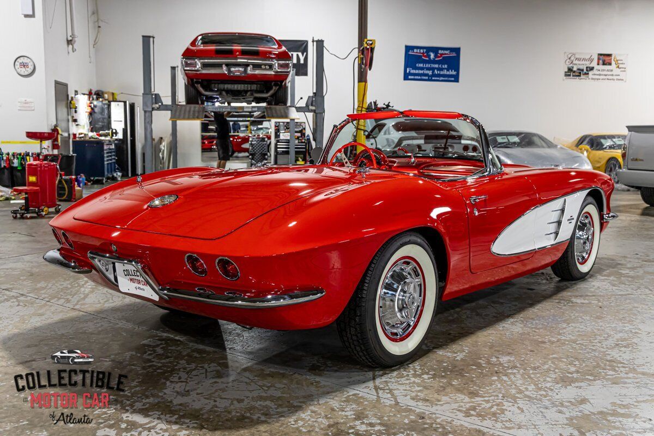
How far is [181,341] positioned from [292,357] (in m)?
0.57

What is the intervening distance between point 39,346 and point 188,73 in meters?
5.06

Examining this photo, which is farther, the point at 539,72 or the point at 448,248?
the point at 539,72

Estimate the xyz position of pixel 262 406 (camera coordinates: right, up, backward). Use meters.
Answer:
(-0.23, -0.68, -2.11)

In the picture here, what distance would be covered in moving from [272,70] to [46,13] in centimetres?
627

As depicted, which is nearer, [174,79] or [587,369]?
[587,369]

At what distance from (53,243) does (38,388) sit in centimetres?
355

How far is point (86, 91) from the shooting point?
530 inches

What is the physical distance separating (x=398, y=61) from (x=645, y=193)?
7.28 m

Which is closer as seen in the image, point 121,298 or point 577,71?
point 121,298

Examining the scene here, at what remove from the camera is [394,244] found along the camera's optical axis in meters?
2.37

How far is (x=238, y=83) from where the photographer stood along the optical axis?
24.5 feet

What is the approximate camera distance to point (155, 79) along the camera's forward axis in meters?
14.3

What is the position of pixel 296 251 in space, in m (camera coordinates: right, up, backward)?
(-0.10, -0.12, -2.01)

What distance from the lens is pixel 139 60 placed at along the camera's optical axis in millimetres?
14273

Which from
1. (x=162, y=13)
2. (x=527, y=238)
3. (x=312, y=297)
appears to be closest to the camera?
(x=312, y=297)

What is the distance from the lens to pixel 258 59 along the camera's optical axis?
7.16 metres

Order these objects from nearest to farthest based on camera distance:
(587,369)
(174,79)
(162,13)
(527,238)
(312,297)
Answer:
(312,297) → (587,369) → (527,238) → (174,79) → (162,13)

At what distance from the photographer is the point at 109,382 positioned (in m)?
2.29

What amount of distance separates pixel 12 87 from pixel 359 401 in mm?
10970

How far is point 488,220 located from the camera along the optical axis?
9.61ft

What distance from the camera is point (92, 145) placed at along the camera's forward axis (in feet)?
39.3

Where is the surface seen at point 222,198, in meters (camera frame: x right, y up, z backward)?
(-0.43, 0.08, -2.39)
